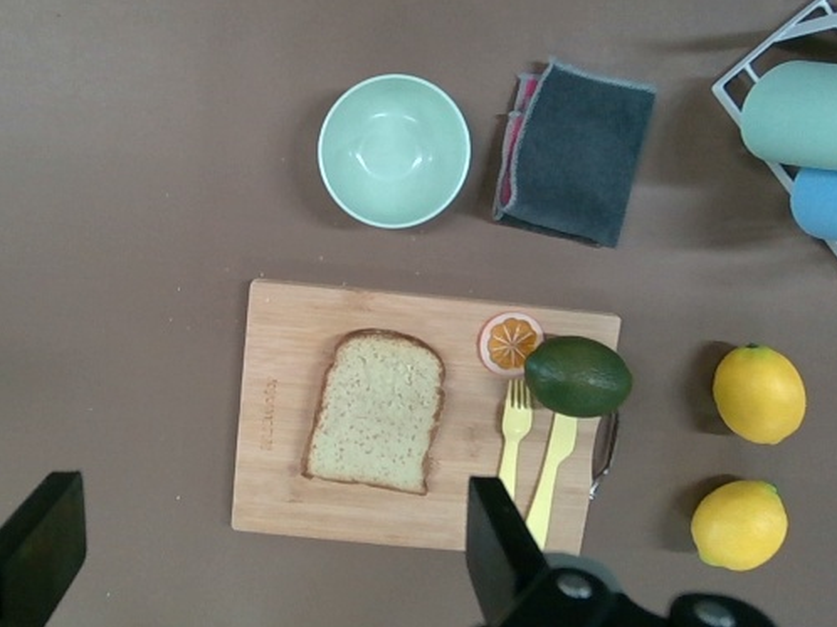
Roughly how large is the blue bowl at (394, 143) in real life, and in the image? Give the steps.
Real size ≈ 12.2 cm
Opposite edges: (394, 74), (394, 227)
Apparent size = 227 - 74 = 153 px
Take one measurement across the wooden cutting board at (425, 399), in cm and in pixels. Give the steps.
Real size ≈ 23.8 cm
Opposite edges: (411, 545), (435, 297)
Apparent size = √((435 - 411)² + (545 - 297)²) = 249 px
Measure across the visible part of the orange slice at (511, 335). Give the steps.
Real size ≈ 5.8 cm
Opposite edges: (490, 369), (526, 314)
Apparent size = √((526 - 490)² + (369 - 314)²) = 66 px
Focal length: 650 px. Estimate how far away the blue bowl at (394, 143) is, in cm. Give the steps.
Distance = focal length × real size / apparent size = 650 × 12.2 / 153 = 51.8 cm
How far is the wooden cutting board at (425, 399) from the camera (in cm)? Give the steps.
Distance = focal length × real size / apparent size = 650 × 23.8 / 249 = 62.1 cm
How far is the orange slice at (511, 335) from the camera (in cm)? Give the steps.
Distance = focal length × real size / apparent size = 650 × 5.8 / 66 = 57.1 cm
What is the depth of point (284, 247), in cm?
57.8
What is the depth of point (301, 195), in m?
0.571
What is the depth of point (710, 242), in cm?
57.3
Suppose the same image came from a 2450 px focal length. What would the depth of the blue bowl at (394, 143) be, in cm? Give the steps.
Distance = focal length × real size / apparent size = 2450 × 12.2 / 153 = 195.4 cm
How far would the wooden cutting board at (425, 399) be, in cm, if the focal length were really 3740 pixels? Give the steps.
Distance = focal length × real size / apparent size = 3740 × 23.8 / 249 = 357.5 cm
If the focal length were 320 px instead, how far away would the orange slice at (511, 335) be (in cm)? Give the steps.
Distance = focal length × real size / apparent size = 320 × 5.8 / 66 = 28.1 cm
